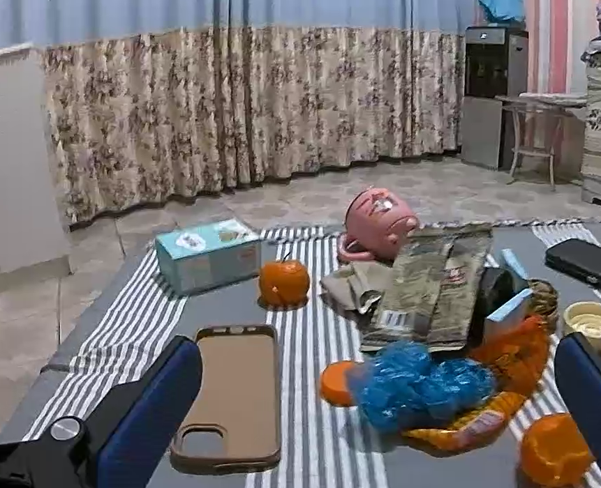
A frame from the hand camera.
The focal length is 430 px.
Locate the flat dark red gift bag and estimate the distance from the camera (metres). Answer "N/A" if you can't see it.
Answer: N/A
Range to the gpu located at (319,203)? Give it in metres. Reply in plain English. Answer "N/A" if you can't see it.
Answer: N/A
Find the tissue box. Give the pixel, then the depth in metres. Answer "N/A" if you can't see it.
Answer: (213,261), 0.48 metres
